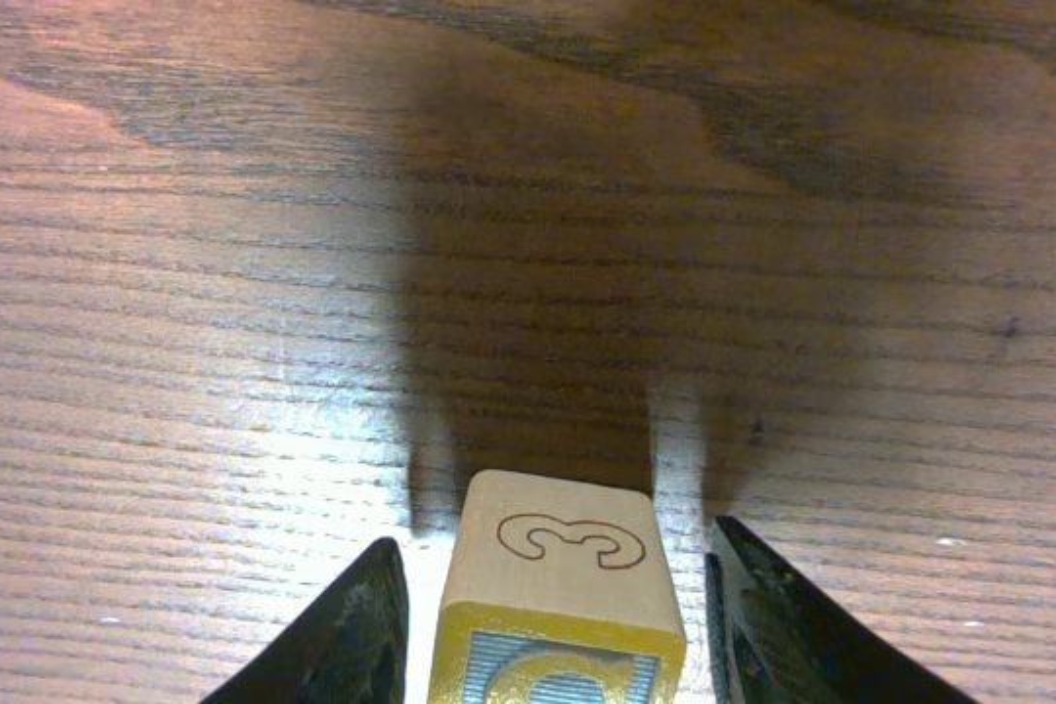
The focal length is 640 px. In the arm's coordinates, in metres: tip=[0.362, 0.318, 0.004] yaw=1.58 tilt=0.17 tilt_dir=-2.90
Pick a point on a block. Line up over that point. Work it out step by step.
Block: at (560, 632)
Going straight down, the gripper lands at: (537, 581)
Gap right in the image ≈ 0.003 m
Gap up in the image ≈ 0.007 m (measured parallel to the ground, though from here the point appears below the landing spot)
Image right, in the arm's axes = (cos(yaw), sin(yaw)) = (cos(1.58), sin(1.58)) = (-0.009, 1.000)
Image up, in the arm's axes = (-sin(yaw), cos(yaw)) = (-1.000, -0.009)
Move = gap right × image right + gap up × image up = 0.003 × (-0.009, 1.000) + 0.007 × (-1.000, -0.009) = (-0.007, 0.003) m
Goal = tip + move = (0.362, 0.318) + (-0.007, 0.003) = (0.355, 0.321) m
Distance to move = √((-0.007)² + 0.003²) = 0.008 m
Lined up already (within 0.02 m)? 0.008 < 0.02, so yes
